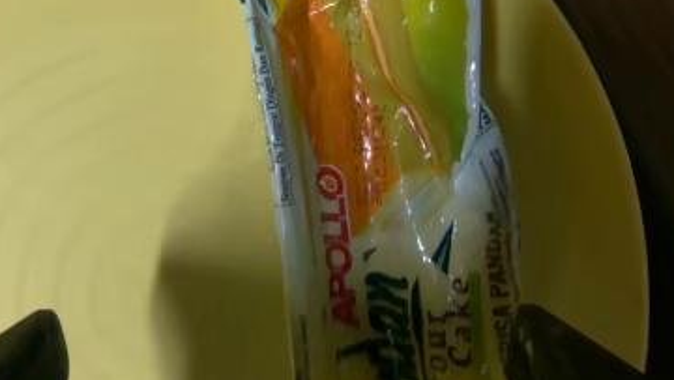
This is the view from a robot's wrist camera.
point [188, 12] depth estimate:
119 mm.
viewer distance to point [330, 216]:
123 mm.
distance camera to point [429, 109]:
119 mm.
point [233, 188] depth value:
126 mm.
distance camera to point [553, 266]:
135 mm.
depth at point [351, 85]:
119 mm.
